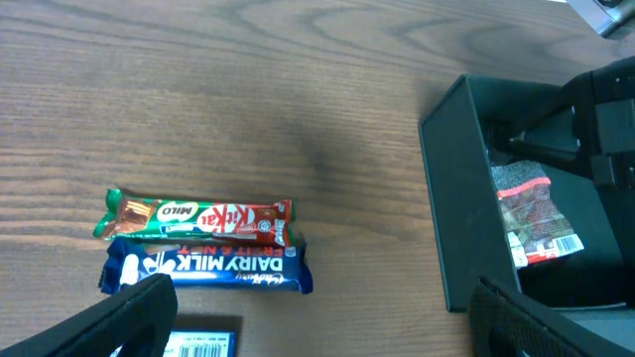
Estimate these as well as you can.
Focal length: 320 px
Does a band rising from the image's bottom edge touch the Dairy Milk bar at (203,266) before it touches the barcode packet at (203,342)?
No
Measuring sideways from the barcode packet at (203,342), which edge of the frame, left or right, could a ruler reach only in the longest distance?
Right
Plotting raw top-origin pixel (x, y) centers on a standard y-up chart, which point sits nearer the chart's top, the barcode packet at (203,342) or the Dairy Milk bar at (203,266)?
The barcode packet
